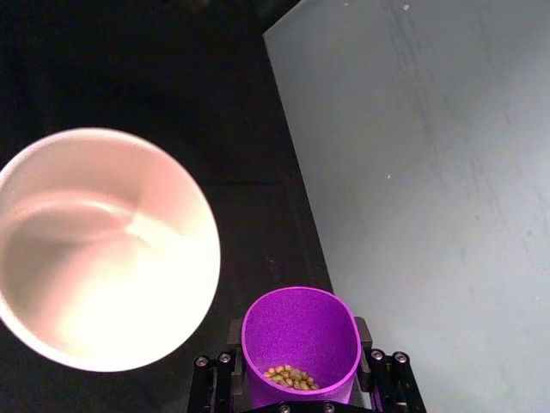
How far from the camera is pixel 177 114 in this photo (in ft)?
1.164

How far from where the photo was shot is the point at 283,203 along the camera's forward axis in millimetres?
448

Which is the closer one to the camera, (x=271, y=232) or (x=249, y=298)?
(x=249, y=298)

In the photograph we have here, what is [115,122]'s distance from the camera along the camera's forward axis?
0.983ft

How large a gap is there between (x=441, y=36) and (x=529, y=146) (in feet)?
0.869

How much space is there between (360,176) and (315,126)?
0.550 ft

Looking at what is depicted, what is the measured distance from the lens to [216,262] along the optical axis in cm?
23.5

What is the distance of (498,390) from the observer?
624 mm

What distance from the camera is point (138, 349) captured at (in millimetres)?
183

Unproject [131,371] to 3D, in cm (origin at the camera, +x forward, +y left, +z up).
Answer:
(25.3, 10.7, -12.4)

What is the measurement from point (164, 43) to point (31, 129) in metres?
0.180

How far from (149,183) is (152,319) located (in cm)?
9.2

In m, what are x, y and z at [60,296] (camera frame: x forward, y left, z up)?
(0.210, 0.134, -0.056)

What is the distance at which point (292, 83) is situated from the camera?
85.1cm

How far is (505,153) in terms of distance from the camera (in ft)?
1.966

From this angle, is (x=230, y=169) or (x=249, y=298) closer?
(x=249, y=298)

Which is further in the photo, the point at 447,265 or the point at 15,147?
the point at 447,265

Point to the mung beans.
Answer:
(291, 376)
